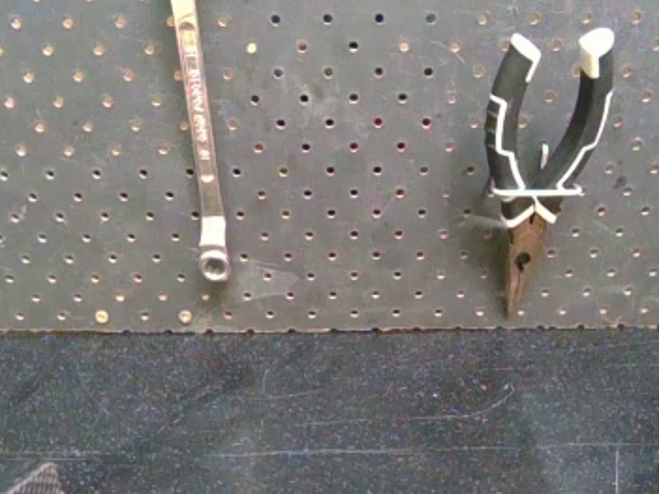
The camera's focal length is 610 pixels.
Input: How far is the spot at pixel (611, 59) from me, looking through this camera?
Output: 269 mm
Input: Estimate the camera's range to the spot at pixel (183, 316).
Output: 378 mm
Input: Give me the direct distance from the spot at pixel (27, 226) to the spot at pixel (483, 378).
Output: 276 mm
